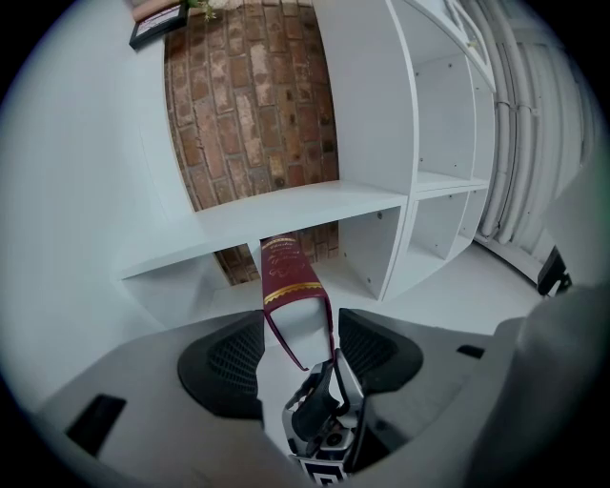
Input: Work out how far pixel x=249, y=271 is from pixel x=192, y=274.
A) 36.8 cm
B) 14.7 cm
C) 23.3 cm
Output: C
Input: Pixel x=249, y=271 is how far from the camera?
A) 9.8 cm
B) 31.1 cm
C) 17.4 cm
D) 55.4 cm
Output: D
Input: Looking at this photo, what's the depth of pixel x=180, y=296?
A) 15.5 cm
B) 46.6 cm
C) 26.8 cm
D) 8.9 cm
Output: C
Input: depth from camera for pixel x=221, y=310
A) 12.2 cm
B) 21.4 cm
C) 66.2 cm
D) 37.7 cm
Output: D
